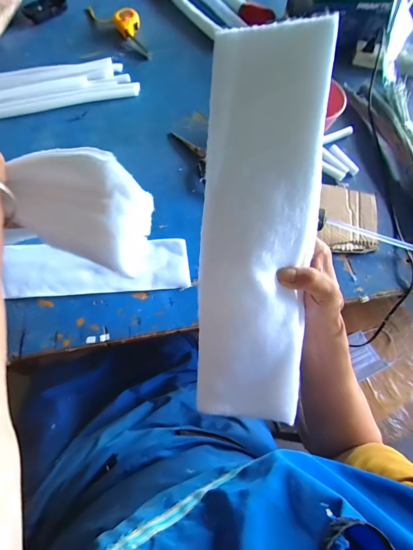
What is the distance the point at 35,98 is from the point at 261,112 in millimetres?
581

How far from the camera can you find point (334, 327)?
12.10 inches

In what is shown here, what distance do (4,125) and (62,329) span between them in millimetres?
460

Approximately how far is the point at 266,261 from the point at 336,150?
1.456 ft

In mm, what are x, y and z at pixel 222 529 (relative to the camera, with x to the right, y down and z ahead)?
(10, 161, 184)

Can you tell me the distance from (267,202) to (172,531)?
0.250 m

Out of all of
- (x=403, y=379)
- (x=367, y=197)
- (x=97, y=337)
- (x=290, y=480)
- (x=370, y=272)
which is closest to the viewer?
(x=290, y=480)

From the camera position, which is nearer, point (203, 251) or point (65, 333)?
point (203, 251)

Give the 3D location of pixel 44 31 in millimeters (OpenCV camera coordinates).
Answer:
(-393, -588, 704)

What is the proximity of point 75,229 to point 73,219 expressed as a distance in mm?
11

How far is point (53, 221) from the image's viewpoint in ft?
1.017

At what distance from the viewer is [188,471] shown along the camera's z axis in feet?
0.951

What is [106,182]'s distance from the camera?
293 millimetres

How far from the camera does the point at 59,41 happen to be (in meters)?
0.704

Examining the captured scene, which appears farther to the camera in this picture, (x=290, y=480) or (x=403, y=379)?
(x=403, y=379)

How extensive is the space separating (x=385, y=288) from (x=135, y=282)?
0.395 m

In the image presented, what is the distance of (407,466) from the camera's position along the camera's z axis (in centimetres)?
28.2

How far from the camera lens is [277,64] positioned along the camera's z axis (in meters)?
0.222

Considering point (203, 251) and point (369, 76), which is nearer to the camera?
point (203, 251)

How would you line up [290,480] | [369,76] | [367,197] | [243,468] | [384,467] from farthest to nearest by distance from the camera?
[369,76]
[367,197]
[384,467]
[243,468]
[290,480]

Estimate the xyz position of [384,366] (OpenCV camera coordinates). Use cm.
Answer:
(36.8, 18.9, 60.3)

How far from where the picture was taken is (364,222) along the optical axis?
51.0 centimetres

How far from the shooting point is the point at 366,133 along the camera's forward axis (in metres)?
0.620
